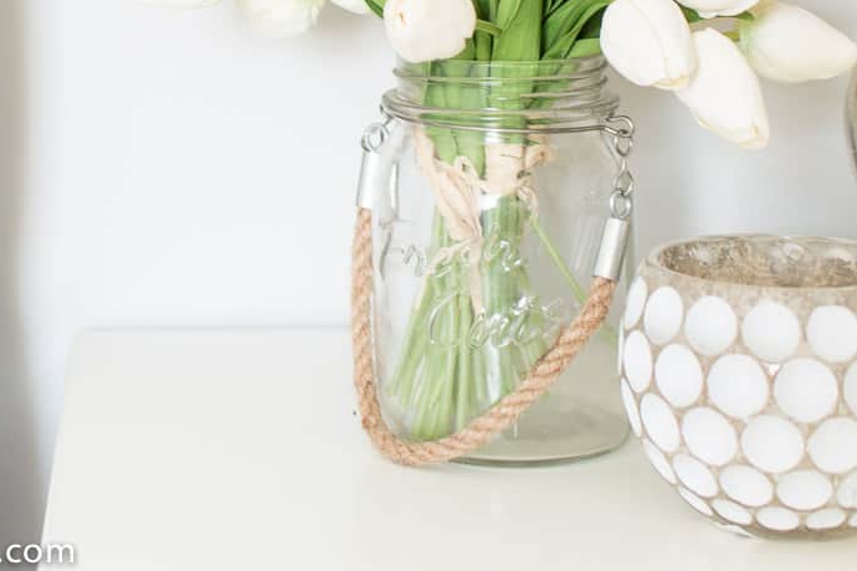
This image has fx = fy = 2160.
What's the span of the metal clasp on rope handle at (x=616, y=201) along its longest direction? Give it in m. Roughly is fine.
0.07 metres
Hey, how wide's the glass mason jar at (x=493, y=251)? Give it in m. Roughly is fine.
0.11 metres
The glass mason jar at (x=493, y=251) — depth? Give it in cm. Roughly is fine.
91 centimetres
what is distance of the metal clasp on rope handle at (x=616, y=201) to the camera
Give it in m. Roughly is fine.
0.92 metres
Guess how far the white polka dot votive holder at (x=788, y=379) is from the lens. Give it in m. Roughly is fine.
0.81 metres
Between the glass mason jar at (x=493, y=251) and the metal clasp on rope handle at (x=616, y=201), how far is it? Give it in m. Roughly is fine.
0.06 metres
